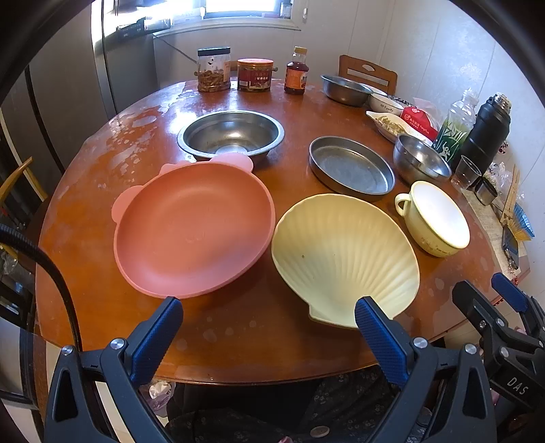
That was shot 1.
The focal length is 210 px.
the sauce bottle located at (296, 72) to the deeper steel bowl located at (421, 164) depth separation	19.1 centimeters
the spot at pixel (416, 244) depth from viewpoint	22.7 centimeters
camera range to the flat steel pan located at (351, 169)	29.6 centimeters
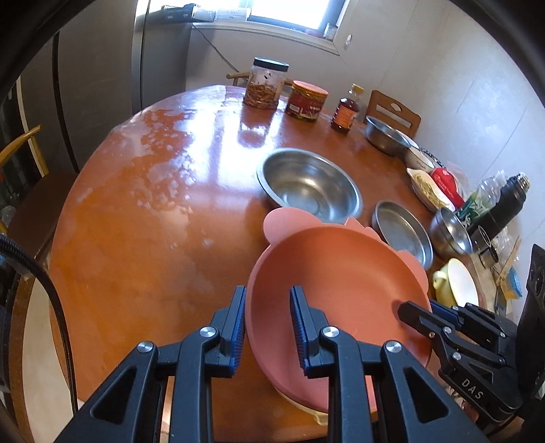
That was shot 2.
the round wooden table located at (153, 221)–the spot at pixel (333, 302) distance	20.6 centimeters
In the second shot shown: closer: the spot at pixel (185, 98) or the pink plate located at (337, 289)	The pink plate located at (337, 289)
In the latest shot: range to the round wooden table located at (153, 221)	21.4 centimeters
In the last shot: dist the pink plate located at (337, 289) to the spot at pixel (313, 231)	5.0 centimeters
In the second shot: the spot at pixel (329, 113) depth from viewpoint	61.9 centimeters
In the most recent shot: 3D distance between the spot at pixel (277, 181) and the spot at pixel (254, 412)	27.9 centimeters
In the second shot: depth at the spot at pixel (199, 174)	27.5 centimeters
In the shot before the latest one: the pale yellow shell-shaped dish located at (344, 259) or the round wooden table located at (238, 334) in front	The round wooden table
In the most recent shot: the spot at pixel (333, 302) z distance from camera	15.0 centimeters
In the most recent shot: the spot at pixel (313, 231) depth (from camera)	15.0 centimeters
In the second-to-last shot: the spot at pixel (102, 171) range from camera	25.6 centimeters
